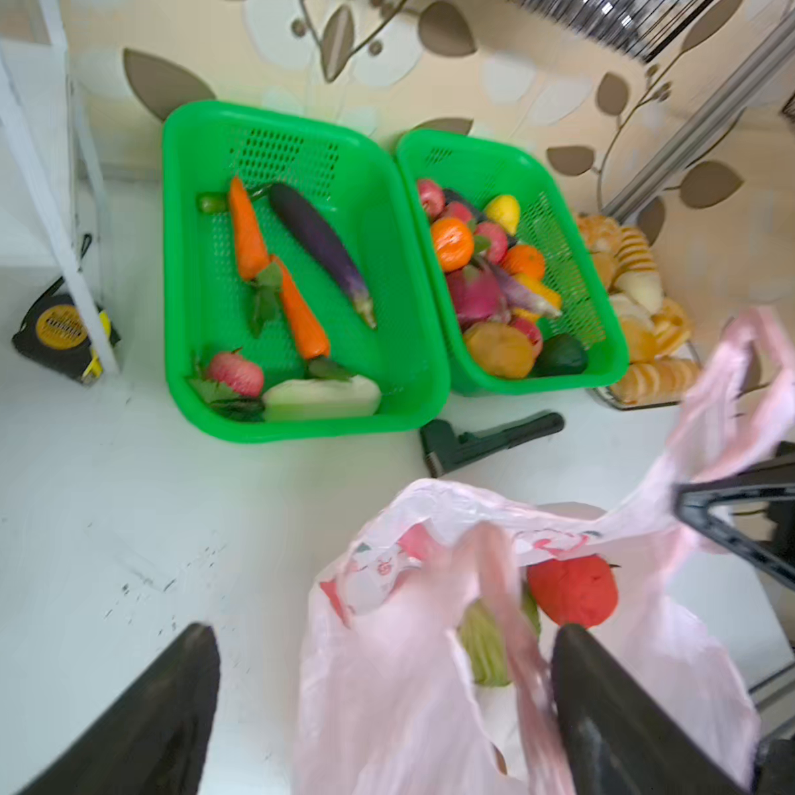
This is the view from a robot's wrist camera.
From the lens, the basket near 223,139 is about 51 cm away.
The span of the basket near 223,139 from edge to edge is 26 cm.
